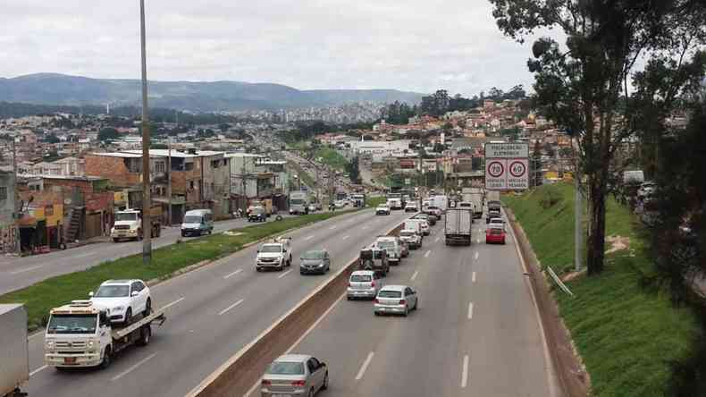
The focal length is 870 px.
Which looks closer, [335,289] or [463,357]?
[463,357]

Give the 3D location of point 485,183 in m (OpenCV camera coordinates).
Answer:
(7.42, -0.82, 48.88)

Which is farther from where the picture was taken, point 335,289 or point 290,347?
point 335,289

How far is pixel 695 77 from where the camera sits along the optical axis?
29.5 metres

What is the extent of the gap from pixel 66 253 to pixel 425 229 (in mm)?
29430

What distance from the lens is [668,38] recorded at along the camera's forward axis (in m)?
31.4

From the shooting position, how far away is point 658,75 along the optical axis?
33781mm

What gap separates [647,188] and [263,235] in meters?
56.9

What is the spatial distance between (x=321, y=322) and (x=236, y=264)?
1891 cm

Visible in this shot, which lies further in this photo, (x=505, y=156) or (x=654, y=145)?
(x=505, y=156)

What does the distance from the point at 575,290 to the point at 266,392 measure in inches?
741

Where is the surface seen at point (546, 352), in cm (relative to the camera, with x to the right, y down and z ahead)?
(608, 485, 2748)

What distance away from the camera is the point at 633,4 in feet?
43.9

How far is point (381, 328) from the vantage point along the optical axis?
3175 cm

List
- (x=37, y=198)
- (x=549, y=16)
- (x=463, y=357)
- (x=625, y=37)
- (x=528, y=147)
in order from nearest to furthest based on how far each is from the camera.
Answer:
1. (x=625, y=37)
2. (x=463, y=357)
3. (x=549, y=16)
4. (x=528, y=147)
5. (x=37, y=198)

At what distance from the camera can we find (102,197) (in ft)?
251

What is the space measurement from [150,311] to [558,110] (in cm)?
1826

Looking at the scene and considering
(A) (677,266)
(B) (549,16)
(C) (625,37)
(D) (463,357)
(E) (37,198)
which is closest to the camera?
(A) (677,266)

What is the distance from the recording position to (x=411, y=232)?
62.0 m

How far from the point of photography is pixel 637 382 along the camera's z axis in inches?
797

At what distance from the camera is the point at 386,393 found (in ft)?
72.3

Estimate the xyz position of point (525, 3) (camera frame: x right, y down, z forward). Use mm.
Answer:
(7670, -8706, 38969)

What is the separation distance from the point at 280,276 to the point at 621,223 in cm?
2093
